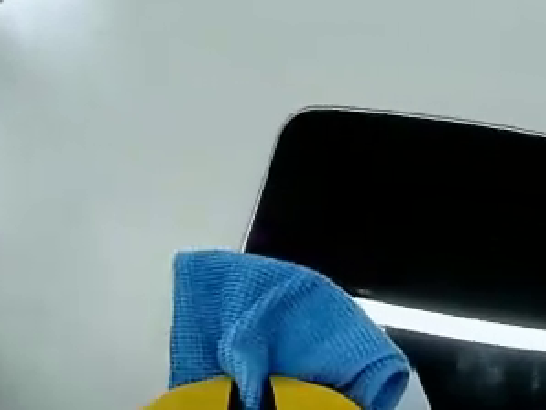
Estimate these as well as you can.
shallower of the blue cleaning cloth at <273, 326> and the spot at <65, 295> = blue cleaning cloth at <273, 326>
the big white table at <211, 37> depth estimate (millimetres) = 239
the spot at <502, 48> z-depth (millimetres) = 178
